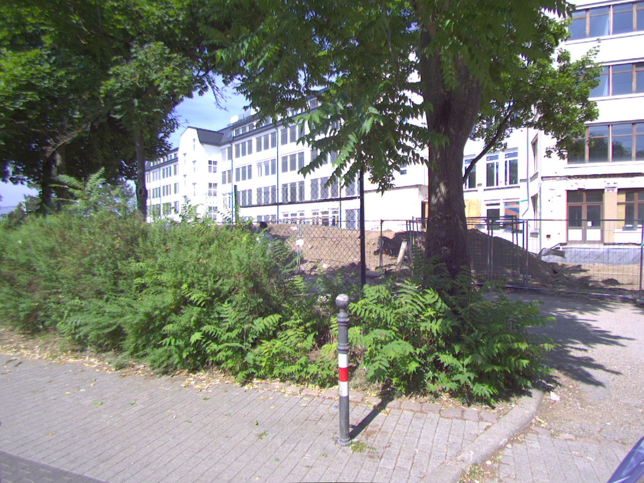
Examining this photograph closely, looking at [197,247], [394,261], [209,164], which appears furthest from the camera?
[209,164]

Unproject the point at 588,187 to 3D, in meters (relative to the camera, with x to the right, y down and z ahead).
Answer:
(17.78, -3.45, 25.96)

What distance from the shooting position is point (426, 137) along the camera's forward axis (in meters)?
3.25

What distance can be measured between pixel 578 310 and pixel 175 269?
8.28 meters

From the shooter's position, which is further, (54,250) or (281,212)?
(281,212)

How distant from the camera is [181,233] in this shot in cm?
570

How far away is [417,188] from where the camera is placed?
3660cm

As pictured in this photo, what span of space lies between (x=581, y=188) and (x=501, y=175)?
8.54 metres

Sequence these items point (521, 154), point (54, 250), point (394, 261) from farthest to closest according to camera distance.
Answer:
point (521, 154) → point (54, 250) → point (394, 261)

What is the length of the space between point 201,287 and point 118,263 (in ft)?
4.38

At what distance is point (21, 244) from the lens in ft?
19.9

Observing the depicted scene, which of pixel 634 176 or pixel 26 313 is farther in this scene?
pixel 634 176

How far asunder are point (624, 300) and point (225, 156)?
6726 cm

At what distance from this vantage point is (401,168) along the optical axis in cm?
332

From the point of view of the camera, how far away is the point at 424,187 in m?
37.2

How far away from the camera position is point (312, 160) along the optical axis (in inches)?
155

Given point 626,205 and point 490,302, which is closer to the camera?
point 490,302

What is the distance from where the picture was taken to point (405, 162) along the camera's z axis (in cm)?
348

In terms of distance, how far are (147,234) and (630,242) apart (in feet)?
96.6

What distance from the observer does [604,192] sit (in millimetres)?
30543

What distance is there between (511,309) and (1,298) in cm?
890

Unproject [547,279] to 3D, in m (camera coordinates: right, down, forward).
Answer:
(8.24, 1.35, 14.30)

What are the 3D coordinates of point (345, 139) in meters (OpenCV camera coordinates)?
(0.23, -0.96, 3.90)
